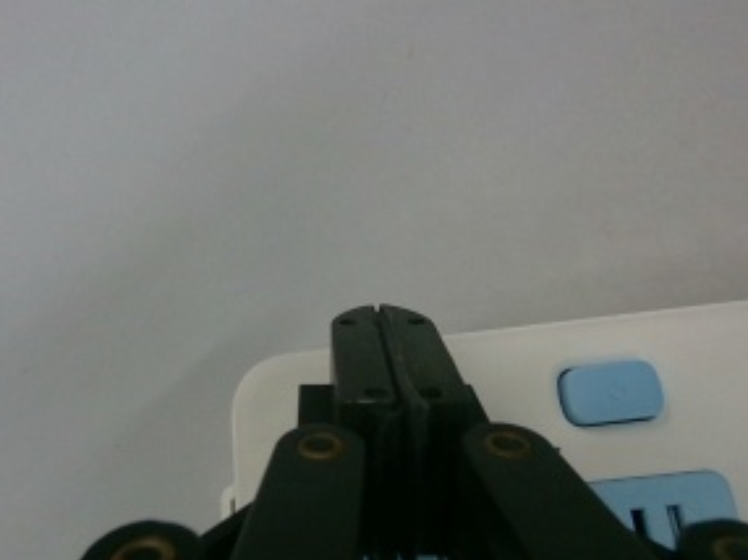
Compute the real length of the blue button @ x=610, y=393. approx. 1.9 centimeters
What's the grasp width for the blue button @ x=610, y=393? approx. 1.2 centimeters
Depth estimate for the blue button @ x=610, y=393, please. approx. 11.1 centimeters
